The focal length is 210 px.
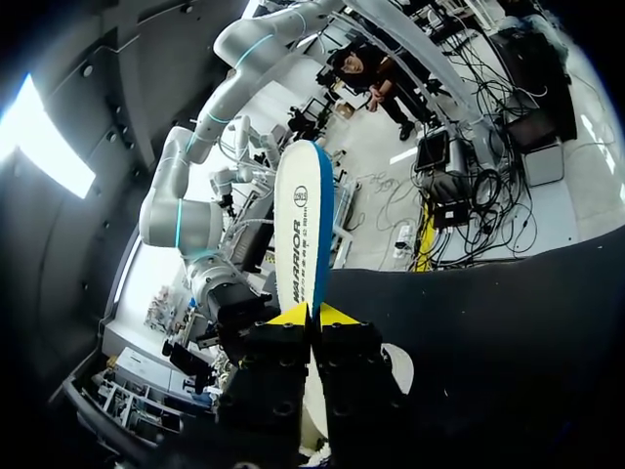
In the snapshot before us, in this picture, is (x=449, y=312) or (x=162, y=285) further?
(x=162, y=285)

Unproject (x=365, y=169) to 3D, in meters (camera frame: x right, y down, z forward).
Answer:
(0.562, -0.657, 2.150)

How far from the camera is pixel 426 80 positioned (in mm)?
1234

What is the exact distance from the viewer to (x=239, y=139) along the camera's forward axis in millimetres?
1220

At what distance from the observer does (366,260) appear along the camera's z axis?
1.466m

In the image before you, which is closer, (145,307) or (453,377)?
(453,377)

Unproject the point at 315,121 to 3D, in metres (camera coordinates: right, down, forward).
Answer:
(0.040, -2.802, 4.853)

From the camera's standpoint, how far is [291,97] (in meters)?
5.194

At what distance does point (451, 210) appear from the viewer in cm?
90.2

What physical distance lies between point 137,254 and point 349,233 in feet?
15.530

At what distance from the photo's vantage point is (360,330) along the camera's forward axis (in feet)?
0.259

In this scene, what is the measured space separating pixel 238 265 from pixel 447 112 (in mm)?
2143

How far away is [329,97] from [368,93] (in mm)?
2632

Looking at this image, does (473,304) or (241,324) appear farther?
(241,324)

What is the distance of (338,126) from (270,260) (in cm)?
360.1

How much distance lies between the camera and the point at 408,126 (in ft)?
5.636

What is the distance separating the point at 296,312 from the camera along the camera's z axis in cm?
9.9
